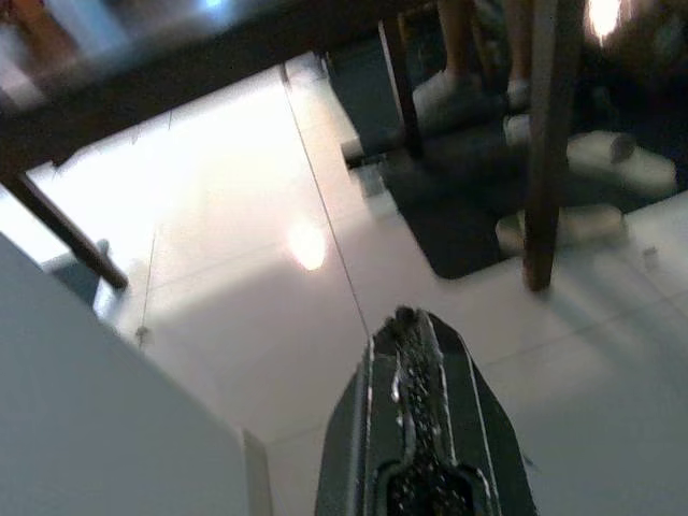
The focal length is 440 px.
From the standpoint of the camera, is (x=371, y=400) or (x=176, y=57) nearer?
(x=371, y=400)

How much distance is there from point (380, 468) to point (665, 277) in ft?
3.67

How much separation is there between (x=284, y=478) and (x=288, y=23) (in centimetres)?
78.6

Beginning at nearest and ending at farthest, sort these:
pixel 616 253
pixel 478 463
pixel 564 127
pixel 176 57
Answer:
1. pixel 478 463
2. pixel 176 57
3. pixel 564 127
4. pixel 616 253

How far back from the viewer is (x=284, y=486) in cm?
84.0

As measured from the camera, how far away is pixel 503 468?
0.07 meters

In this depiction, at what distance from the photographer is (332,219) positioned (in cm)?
138.0

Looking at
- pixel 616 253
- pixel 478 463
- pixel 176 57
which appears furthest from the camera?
pixel 616 253

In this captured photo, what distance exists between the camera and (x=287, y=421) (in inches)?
36.29

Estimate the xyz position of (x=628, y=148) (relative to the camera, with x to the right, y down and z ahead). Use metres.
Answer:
(0.770, -0.296, 1.187)

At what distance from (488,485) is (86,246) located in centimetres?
142.0

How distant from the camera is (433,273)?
1.11 m

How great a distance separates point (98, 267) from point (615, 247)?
1.41 m

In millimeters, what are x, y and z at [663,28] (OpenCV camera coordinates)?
(840, -606, 1153)

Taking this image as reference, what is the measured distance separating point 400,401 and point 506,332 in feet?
3.08

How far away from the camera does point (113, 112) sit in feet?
1.62

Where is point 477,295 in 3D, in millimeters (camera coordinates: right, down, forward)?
(310, 90, 1035)

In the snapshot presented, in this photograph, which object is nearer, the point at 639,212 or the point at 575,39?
the point at 575,39

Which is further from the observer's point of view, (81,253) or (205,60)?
(81,253)

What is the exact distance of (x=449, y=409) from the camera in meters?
0.07

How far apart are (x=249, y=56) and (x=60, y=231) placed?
3.236 ft

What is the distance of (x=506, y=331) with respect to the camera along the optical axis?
0.94 metres

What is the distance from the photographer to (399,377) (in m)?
0.08
